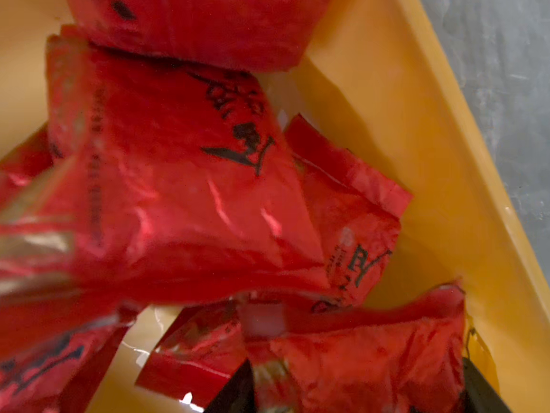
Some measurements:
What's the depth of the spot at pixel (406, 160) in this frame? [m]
0.108 m.
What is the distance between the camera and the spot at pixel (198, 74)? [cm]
The spot at pixel (198, 74) sits about 8.6 cm away.
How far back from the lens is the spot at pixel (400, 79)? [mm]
Around 86 mm.
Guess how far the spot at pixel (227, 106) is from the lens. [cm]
Roughly 8.1 cm from the viewpoint.
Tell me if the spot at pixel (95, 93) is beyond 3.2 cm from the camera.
yep
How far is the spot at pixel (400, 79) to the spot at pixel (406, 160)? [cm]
Around 3.1 cm.
